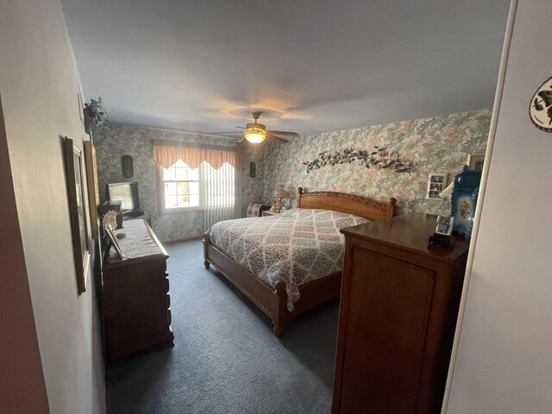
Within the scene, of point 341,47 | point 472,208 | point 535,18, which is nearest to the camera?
point 535,18

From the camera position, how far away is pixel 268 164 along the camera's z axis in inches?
219

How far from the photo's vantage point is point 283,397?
1.62m

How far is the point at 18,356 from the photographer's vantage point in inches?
13.5

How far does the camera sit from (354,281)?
44.7 inches

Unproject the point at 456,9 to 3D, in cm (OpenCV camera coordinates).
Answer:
(83, -90, 105)

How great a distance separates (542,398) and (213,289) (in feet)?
9.36

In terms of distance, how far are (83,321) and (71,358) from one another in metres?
0.39

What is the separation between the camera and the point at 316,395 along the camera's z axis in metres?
1.64

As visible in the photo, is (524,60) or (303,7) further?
(303,7)

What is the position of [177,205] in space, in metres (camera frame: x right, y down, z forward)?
(-2.03, -0.03, 4.70)

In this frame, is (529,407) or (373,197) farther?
(373,197)

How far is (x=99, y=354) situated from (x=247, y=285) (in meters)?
1.40

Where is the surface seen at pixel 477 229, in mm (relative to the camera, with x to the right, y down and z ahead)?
(641, 73, 729)

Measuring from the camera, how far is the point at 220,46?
1390 millimetres

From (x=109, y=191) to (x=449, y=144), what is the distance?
459 cm

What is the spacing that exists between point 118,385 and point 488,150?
2480mm

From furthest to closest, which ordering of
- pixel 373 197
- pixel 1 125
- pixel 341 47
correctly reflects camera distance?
pixel 373 197 → pixel 341 47 → pixel 1 125

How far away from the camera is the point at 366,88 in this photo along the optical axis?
201cm

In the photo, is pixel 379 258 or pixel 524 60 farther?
pixel 379 258

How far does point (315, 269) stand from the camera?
240 centimetres

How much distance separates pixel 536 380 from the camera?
645 mm

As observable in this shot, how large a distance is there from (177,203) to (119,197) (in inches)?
49.3
